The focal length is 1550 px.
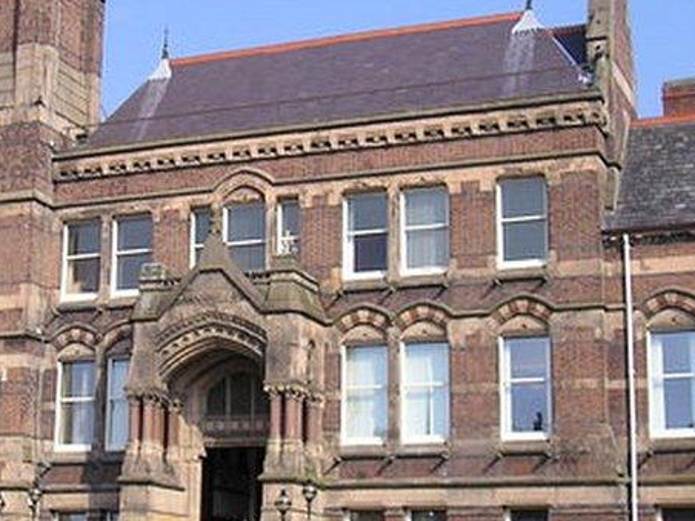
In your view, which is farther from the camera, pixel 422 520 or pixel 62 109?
pixel 62 109

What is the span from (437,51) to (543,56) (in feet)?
9.96

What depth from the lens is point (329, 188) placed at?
3688 centimetres

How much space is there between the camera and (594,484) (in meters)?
33.2

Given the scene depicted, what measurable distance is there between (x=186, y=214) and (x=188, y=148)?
1.66 m

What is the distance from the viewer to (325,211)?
36.8 meters

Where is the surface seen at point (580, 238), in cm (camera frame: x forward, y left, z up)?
(3438, -509, 48)

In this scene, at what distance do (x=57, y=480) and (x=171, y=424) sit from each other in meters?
4.06

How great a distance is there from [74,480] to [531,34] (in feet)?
51.7

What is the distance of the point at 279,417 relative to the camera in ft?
112

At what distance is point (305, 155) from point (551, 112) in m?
6.05

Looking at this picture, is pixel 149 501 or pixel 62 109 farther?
pixel 62 109

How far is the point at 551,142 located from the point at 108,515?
1383 centimetres

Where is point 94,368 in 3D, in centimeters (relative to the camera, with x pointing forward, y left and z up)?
(3854, 634, -270)

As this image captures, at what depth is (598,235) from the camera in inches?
1350

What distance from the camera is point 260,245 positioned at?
3747cm

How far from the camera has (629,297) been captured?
3387 centimetres

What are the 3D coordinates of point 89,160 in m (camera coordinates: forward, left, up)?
(39.59, 6.64, 2.58)

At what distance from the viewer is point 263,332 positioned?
34.7 meters

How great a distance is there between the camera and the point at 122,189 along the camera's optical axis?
3920cm
